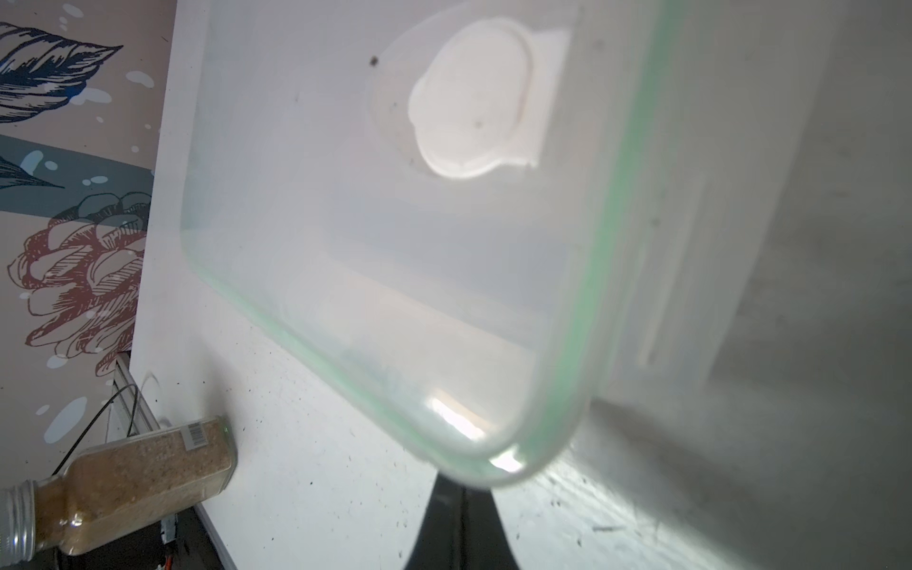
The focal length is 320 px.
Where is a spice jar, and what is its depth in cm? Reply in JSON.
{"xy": [134, 479], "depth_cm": 22.6}
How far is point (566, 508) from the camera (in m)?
0.124
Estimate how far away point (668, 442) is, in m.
0.107
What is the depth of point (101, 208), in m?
0.454
